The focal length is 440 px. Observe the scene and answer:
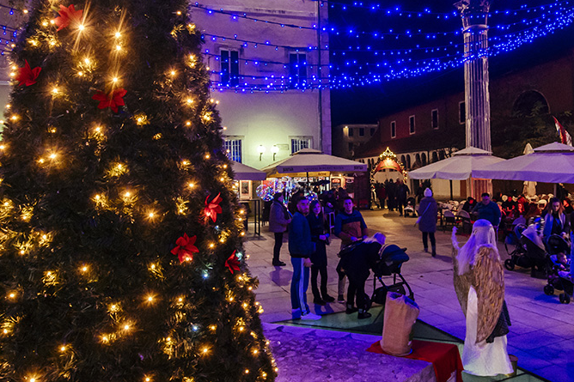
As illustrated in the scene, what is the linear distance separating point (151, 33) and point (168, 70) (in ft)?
0.66

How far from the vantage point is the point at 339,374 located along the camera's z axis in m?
3.93

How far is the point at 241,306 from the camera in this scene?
7.95ft

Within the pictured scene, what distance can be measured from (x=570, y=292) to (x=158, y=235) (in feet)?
26.0

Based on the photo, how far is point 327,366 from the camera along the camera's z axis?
410 centimetres

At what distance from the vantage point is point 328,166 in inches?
502

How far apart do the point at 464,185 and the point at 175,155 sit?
22117mm

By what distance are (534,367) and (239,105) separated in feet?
53.4

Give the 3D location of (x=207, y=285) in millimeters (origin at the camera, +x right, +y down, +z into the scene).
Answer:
(-381, 459, 2244)

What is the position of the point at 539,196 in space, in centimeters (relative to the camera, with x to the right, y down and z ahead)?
(1104, 19, 1808)

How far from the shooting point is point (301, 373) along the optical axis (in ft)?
13.1

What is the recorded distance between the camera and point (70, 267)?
2.08 m

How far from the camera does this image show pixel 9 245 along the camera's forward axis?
6.97 feet

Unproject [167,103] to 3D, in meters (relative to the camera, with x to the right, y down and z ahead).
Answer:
(-0.59, -0.45, 2.25)

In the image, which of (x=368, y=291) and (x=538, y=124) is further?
(x=538, y=124)

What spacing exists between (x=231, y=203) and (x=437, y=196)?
84.9ft

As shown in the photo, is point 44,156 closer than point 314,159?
Yes

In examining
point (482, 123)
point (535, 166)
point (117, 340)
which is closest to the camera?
point (117, 340)

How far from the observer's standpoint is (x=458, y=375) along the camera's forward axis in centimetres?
447

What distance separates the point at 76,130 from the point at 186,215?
65cm

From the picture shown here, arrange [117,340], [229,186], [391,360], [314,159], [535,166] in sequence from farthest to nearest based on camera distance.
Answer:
[314,159] → [535,166] → [391,360] → [229,186] → [117,340]

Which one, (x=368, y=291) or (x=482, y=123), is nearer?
(x=368, y=291)

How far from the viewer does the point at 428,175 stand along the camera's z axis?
1185 centimetres
